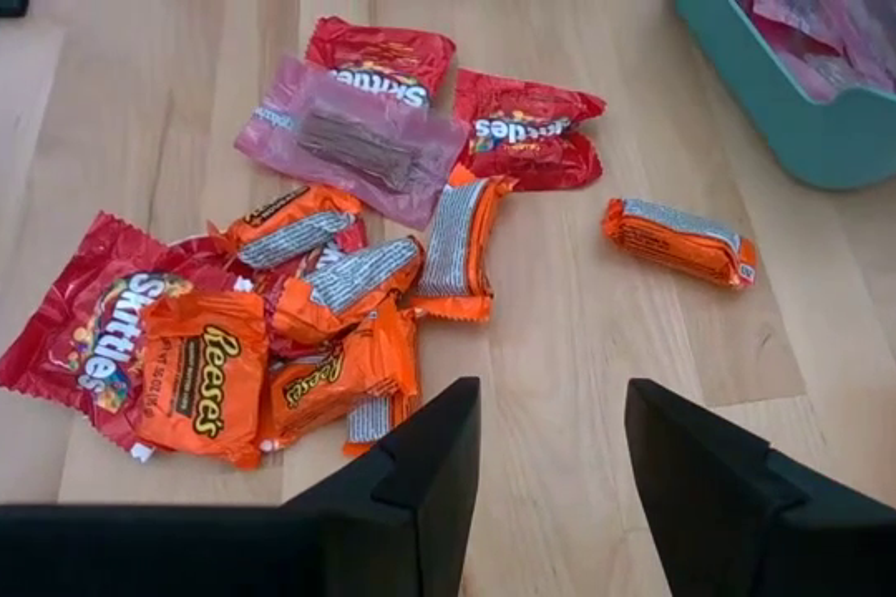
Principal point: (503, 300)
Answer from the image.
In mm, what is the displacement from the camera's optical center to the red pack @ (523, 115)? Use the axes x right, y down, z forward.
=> (9, -100, 283)
